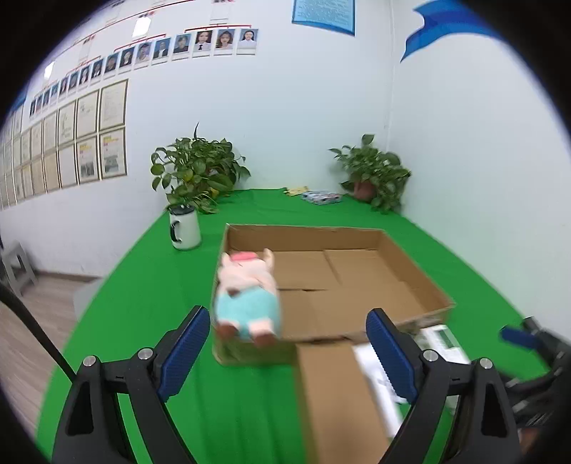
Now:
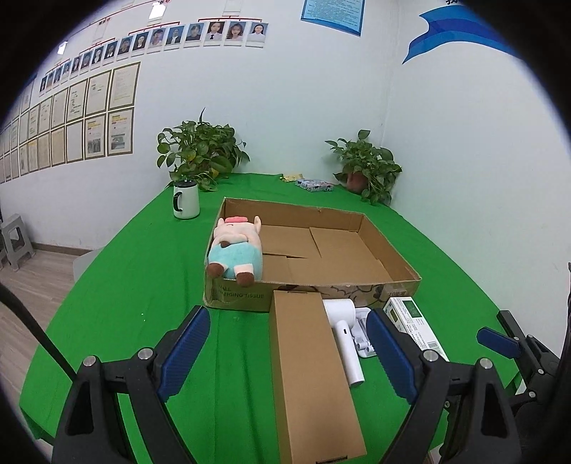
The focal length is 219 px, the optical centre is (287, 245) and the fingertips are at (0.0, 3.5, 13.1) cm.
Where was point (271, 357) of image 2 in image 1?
[300, 418]
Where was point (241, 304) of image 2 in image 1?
[260, 361]
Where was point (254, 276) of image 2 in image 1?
[274, 334]
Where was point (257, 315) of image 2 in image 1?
[279, 371]
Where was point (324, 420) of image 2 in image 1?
out of view
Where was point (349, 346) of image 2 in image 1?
[385, 396]
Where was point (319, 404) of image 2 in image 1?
out of view
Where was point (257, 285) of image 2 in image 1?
[278, 343]
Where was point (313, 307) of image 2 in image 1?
[344, 358]
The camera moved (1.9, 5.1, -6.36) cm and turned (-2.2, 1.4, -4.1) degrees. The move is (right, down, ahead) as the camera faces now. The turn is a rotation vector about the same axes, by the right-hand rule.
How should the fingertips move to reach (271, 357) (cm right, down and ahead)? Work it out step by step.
In image 1: (300, 418)
Lens distortion: too large to triangulate
Depth by eye ≈ 28.9 cm
Right of the camera ≈ -2.3 cm
Down from the camera ≈ 16.4 cm
Offset = (right, down, depth) − fingertips = (-2.3, 16.4, 28.9) − (0.0, 3.5, 13.1) = (-2.3, 12.9, 15.8) cm
Between the fingers? no
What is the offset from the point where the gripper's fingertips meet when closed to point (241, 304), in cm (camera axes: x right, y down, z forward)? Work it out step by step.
In image 1: (260, 361)
Lens distortion: too large to triangulate
Depth by eye ≈ 35.1 cm
Right of the camera ≈ -7.7 cm
Down from the camera ≈ 9.9 cm
Offset = (right, down, depth) − fingertips = (-7.7, 9.9, 35.1) − (0.0, 3.5, 13.1) = (-7.7, 6.4, 22.0) cm
Between the fingers? no
